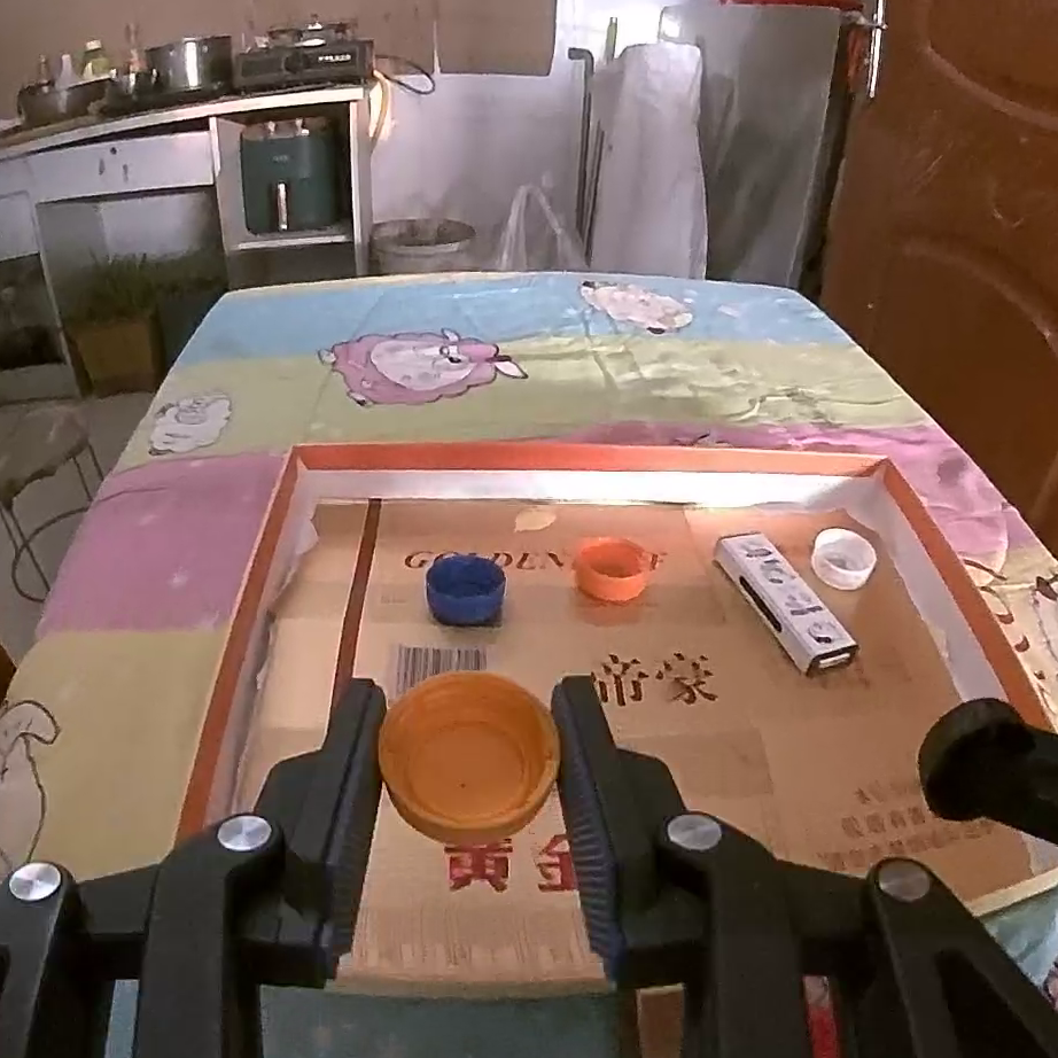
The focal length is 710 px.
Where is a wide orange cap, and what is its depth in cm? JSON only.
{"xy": [469, 765], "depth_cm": 11.1}
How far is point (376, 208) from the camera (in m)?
1.926
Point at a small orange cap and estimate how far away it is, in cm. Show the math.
Position in the image: (613, 570)
Endpoints: (574, 571), (652, 571)
Size in pixels = 652 - 574 = 78 px
Physical size ~ 3.3 cm
Depth = focal length * physical size / size in pixels = 710 * 3.3 / 78 = 30.0 cm
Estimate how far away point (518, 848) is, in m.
0.202
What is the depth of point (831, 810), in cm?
20.5
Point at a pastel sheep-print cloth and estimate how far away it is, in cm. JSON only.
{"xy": [596, 370], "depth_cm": 44.9}
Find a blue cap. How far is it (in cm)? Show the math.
Position in the image: (466, 591)
Endpoints: (425, 590), (505, 590)
Size in pixels = 505 - 425 = 80 px
Physical size ~ 3.1 cm
Depth = focal length * physical size / size in pixels = 710 * 3.1 / 80 = 27.5 cm
